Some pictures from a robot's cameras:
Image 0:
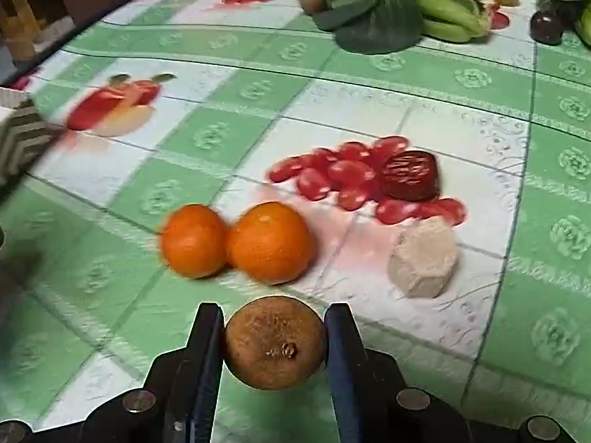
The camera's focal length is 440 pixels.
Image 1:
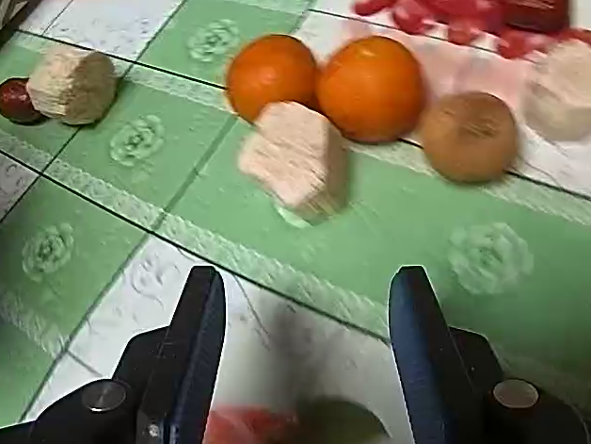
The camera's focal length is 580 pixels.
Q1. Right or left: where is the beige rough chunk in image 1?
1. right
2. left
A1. 2.

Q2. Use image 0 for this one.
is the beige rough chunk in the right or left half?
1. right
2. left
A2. 1.

